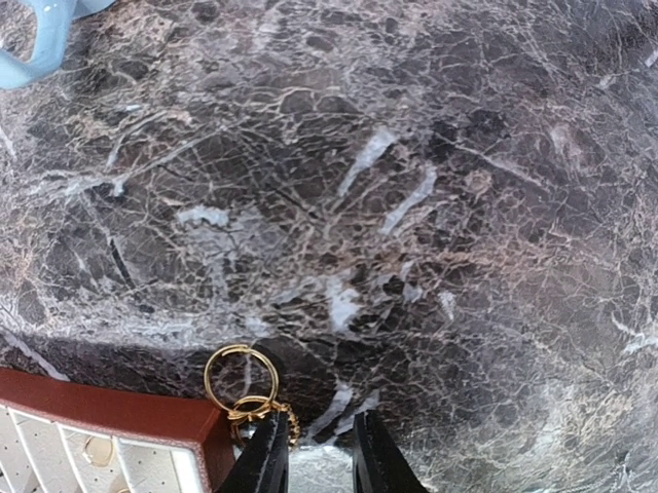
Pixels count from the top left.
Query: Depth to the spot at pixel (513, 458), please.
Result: 10.0 centimetres
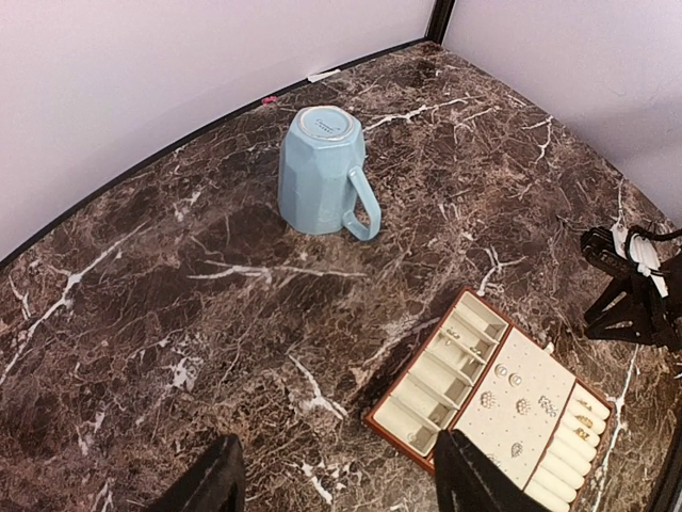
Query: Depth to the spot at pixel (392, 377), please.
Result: 30.2 centimetres
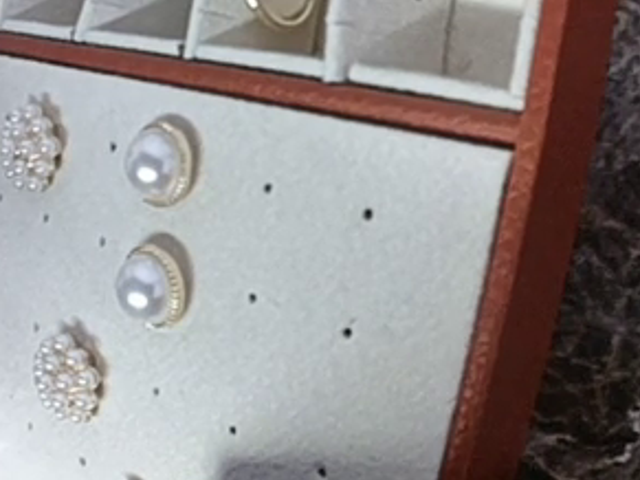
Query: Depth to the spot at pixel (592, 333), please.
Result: 9.4 centimetres
